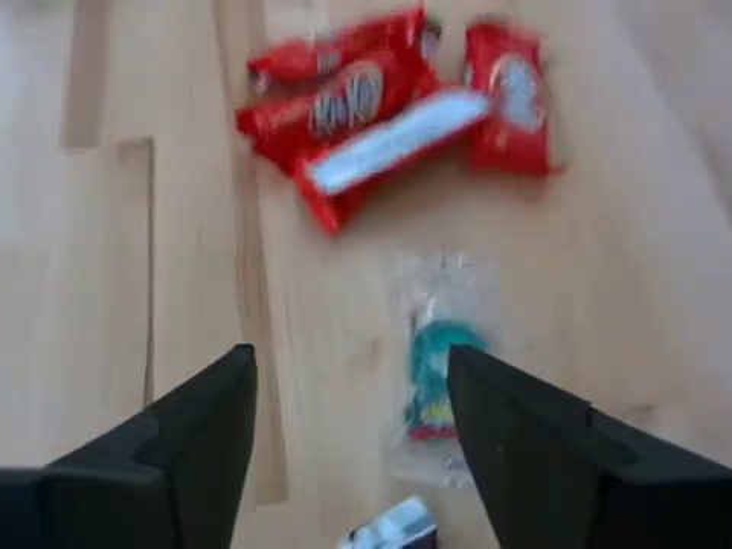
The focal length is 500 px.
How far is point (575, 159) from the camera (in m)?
0.201
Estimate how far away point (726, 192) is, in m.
0.191
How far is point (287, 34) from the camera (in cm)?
24.1
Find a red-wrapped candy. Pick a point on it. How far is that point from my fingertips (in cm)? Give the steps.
Where the fingertips would meet: at (355, 365), depth ≈ 11.0 cm
Red-wrapped candy: at (302, 122), depth ≈ 18.9 cm
Ahead = object depth - fingertip depth = 18.9 - 11.0 = 7.9 cm
Right of the fingertips ≈ -1.3 cm
Down from the fingertips ≈ -7.9 cm
Straight-line distance = sqrt(ahead^2 + right^2 + down^2) = sqrt(7.9^2 + (-1.3)^2 + (-7.9)^2) = 11.2 cm
